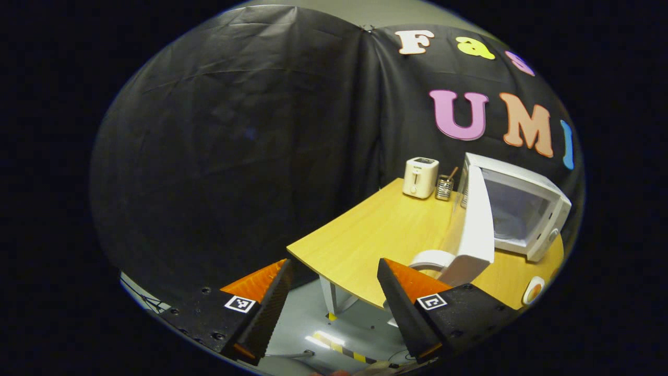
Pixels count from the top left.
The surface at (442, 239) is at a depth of 395 mm.
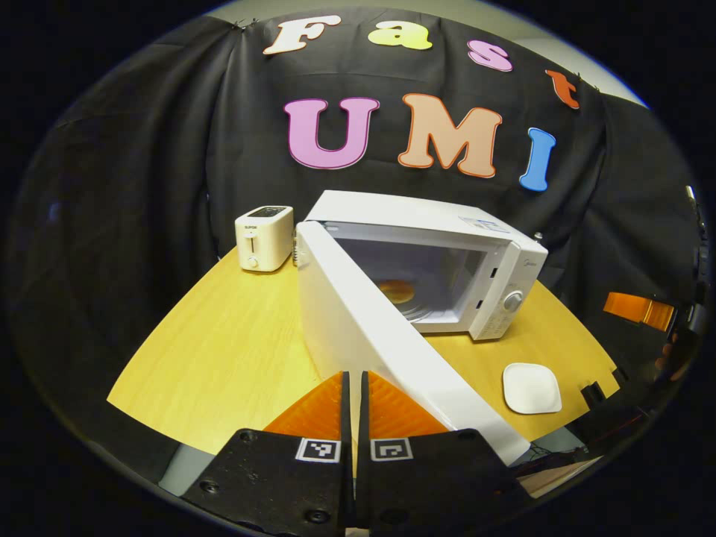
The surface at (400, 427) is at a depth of 79 mm.
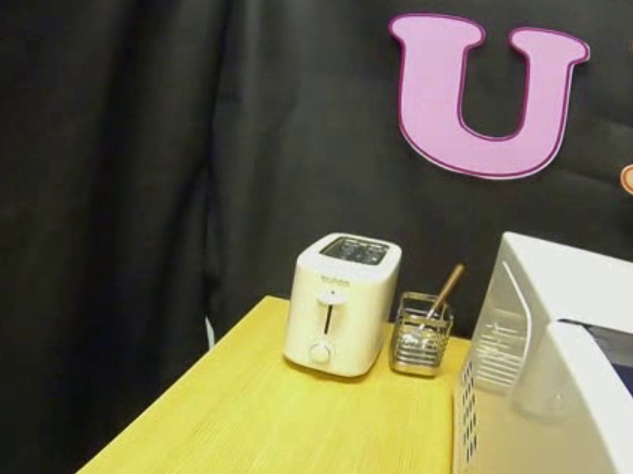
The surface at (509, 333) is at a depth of 384 mm.
